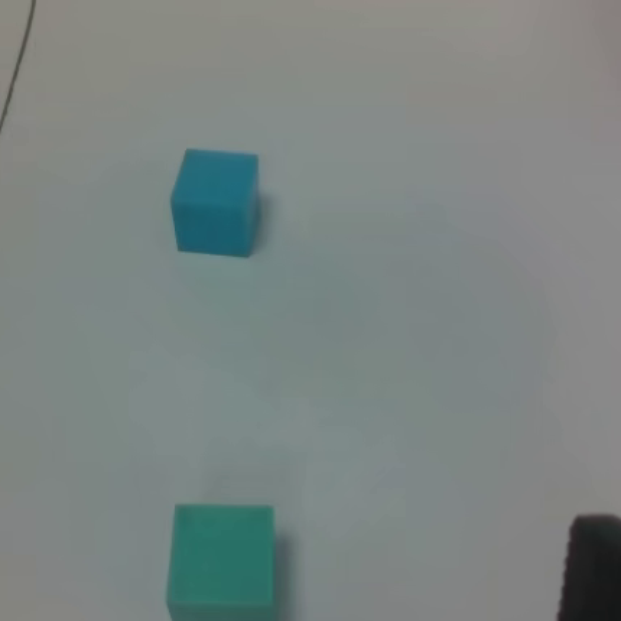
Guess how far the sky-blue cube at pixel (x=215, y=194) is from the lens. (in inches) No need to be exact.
Roughly 17 inches.
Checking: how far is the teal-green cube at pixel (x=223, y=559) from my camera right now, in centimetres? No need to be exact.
Roughly 32 centimetres from the viewpoint.
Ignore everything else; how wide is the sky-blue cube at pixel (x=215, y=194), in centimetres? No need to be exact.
My estimate is 4 centimetres.
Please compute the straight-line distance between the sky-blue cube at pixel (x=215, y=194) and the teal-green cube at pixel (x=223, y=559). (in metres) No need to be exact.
About 0.19 metres, straight-line.
